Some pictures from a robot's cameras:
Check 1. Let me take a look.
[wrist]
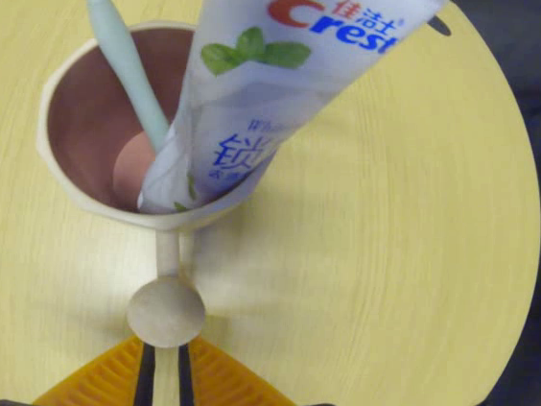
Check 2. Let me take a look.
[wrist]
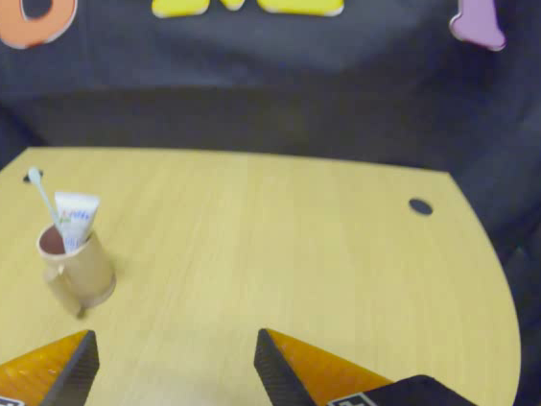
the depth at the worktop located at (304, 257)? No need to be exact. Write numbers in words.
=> Four hundred seventy-seven millimetres
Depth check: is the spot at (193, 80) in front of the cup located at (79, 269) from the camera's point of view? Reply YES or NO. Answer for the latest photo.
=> NO
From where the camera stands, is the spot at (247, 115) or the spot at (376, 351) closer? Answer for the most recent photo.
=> The spot at (376, 351)
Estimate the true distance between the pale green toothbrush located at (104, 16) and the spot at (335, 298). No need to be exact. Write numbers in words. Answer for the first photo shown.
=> Two hundred fourteen millimetres
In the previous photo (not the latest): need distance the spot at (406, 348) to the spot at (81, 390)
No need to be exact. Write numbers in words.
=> Two hundred forty-one millimetres
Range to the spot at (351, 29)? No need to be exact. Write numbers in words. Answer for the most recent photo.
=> Four hundred eighty-six millimetres
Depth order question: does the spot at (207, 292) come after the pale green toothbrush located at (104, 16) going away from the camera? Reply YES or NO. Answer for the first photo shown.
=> YES
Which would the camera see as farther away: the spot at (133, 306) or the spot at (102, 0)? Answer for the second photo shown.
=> The spot at (102, 0)
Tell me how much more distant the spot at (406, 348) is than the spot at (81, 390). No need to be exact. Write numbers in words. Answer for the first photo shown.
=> One hundred forty-eight millimetres
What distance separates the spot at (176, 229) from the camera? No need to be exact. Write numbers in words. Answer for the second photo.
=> Four hundred ninety-seven millimetres
